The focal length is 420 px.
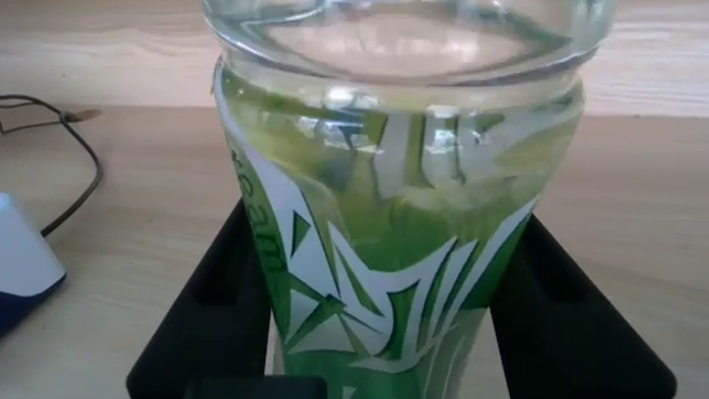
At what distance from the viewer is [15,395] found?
0.203 m

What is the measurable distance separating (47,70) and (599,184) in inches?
26.31

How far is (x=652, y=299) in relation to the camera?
0.738ft

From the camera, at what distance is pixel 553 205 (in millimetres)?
299

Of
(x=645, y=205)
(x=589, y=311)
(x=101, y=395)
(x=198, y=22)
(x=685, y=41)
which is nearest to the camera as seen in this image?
(x=589, y=311)

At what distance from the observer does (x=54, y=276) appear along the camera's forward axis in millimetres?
250

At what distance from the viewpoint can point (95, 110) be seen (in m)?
0.554

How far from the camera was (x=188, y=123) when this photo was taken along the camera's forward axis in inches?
19.23

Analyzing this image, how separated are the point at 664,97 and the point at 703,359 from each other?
0.917 ft

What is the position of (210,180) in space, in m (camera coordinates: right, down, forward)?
(-0.130, -0.016, 0.371)

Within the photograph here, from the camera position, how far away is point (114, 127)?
0.496 meters

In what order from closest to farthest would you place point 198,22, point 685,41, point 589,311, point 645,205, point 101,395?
1. point 589,311
2. point 101,395
3. point 645,205
4. point 685,41
5. point 198,22

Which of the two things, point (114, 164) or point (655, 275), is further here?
point (114, 164)

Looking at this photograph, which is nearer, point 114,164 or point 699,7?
point 699,7

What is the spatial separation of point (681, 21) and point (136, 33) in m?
0.554

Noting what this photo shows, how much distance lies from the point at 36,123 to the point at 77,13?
15.1cm

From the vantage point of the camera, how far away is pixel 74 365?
0.709 feet

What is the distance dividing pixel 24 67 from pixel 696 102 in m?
0.791

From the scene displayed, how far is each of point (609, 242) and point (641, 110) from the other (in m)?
0.202

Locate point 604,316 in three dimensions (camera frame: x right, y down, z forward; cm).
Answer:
(4.6, 2.2, 7.8)

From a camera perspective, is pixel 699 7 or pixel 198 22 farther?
pixel 198 22

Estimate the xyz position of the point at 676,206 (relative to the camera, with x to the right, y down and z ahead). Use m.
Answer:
(0.219, 0.005, 0.288)

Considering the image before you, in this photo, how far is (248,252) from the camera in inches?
3.66
